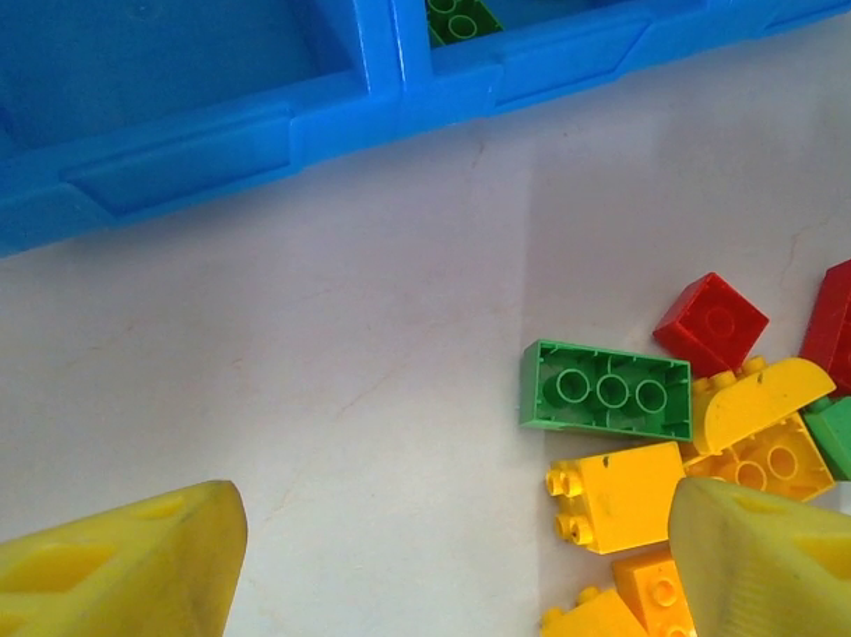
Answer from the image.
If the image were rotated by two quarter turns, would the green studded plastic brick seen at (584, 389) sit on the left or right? left
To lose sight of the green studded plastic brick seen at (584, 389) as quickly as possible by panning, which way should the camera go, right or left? left
